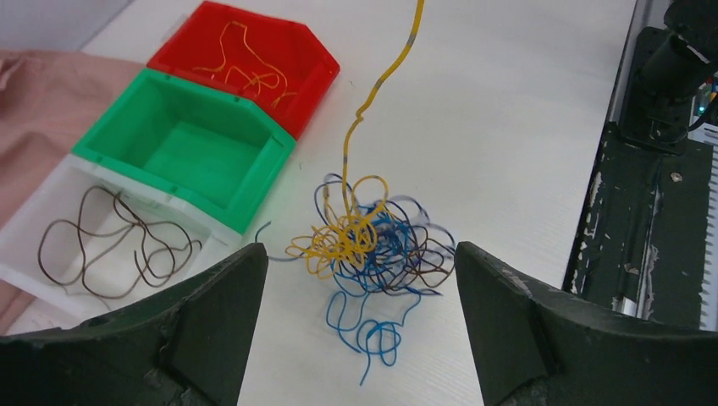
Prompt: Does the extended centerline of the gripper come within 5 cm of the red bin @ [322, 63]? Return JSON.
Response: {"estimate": false}

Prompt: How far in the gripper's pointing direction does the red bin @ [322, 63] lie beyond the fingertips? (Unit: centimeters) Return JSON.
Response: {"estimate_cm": 33.3}

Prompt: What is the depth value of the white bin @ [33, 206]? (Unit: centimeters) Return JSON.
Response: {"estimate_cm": 33.5}

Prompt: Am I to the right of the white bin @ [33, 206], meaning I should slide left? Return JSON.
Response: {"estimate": true}

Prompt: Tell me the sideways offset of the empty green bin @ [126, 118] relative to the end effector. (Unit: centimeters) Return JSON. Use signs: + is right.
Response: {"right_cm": -25.3}

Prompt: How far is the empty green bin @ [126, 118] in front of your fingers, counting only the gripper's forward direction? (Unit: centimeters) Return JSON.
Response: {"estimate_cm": 24.1}

